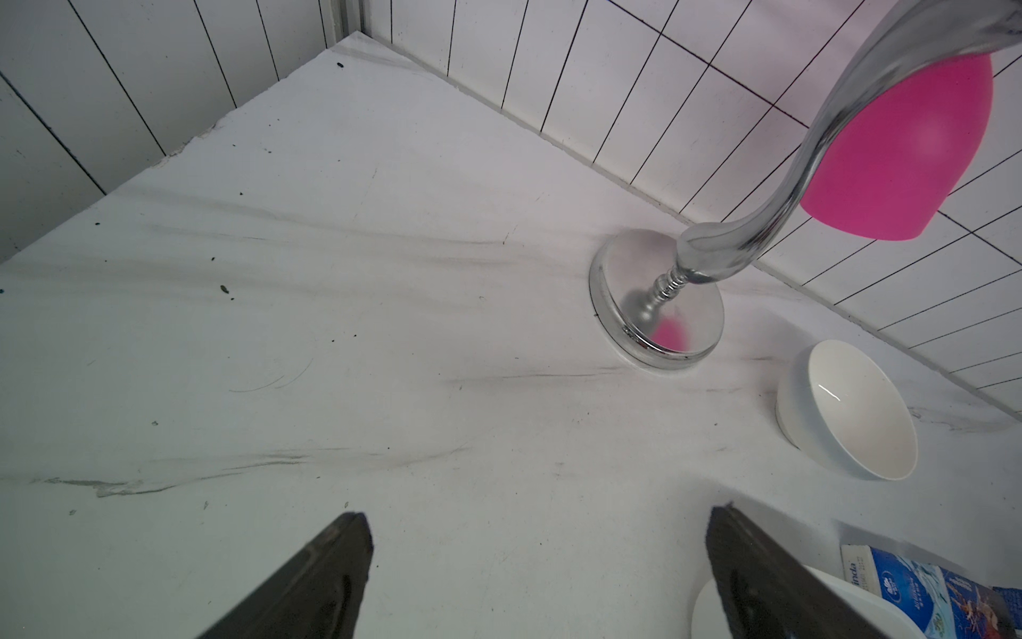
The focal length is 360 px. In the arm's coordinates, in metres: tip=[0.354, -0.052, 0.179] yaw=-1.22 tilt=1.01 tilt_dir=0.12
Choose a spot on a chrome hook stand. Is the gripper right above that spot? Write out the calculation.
Chrome hook stand: at (658, 309)
Spot straight below the gripper: (436, 526)
Error right in the picture ~ 0.185 m
Error up in the picture ~ 0.172 m
Picture right, in the arm's axes = (cos(yaw), sin(yaw)) = (cos(-1.22), sin(-1.22)) = (0.344, -0.939)
Picture up, in the arm's axes = (-sin(yaw), cos(yaw)) = (0.939, 0.344)
Move = error right * picture right + error up * picture up = 0.185 * (0.344, -0.939) + 0.172 * (0.939, 0.344) = (0.225, -0.115) m
Goal = tip + move = (0.354, -0.052) + (0.225, -0.115) = (0.579, -0.167) m
Length of the move = sqrt(0.225**2 + (-0.115)**2) = 0.253 m
Lined up (within 0.02 m)? 0.253 >= 0.02, so no
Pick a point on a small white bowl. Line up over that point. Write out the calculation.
Small white bowl: at (852, 414)
Spot straight below the gripper: (436, 526)
Error right in the picture ~ 0.395 m
Error up in the picture ~ 0.093 m
Picture right, in the arm's axes = (cos(yaw), sin(yaw)) = (cos(-1.22), sin(-1.22)) = (0.344, -0.939)
Picture up, in the arm's axes = (-sin(yaw), cos(yaw)) = (0.939, 0.344)
Move = error right * picture right + error up * picture up = 0.395 * (0.344, -0.939) + 0.093 * (0.939, 0.344) = (0.223, -0.339) m
Goal = tip + move = (0.354, -0.052) + (0.223, -0.339) = (0.577, -0.391) m
Length of the move = sqrt(0.223**2 + (-0.339)**2) = 0.406 m
Already lined up (within 0.02 m)? 0.406 >= 0.02, so no
